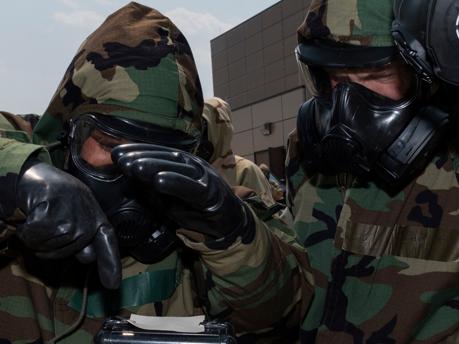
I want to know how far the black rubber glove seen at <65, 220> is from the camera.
893 mm

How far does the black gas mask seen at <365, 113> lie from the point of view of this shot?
1126 mm

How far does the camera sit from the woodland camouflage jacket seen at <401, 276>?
1146 mm

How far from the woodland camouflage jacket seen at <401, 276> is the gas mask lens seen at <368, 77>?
299 mm

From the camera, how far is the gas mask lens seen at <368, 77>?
1151 mm

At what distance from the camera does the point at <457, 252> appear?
1112 mm

